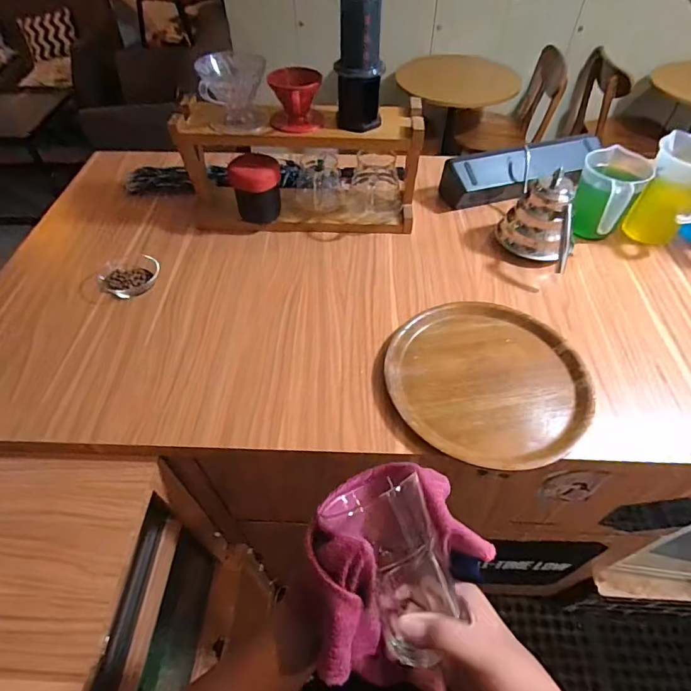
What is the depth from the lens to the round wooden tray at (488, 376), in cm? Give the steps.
Opposite edges: (384, 385), (592, 385)
Real size parallel to the image plane ≈ 31.1 cm
Apparent size = 592 - 384 = 208 px
Focal length ≈ 440 px
Distance from the camera = focal length * real size / apparent size = 440 * 31.1 / 208 = 65.8 cm
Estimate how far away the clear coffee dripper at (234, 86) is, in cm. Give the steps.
Opposite edges: (231, 51), (231, 128)
Real size parallel to the image plane ≈ 13.1 cm
Apparent size = 128 - 51 = 77 px
Distance from the camera = focal length * real size / apparent size = 440 * 13.1 / 77 = 74.9 cm
